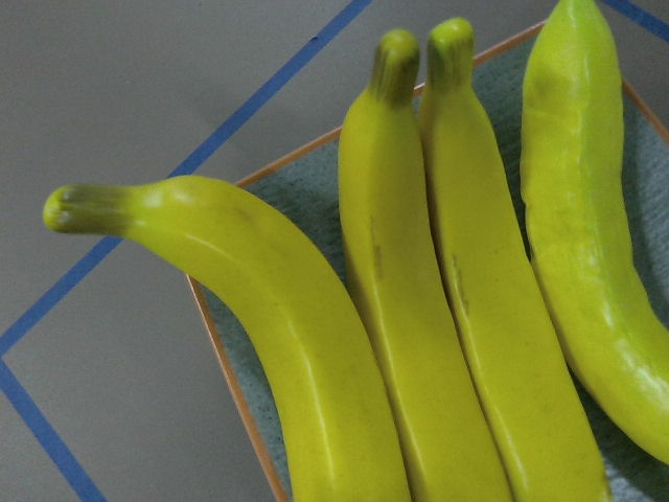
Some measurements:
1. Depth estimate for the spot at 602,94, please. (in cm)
18.6 cm
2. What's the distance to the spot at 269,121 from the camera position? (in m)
0.294 m
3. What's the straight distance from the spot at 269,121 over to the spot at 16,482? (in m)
0.243 m
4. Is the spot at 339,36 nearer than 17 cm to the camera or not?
Nope
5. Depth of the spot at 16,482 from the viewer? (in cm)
25.7 cm
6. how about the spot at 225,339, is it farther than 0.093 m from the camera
Yep
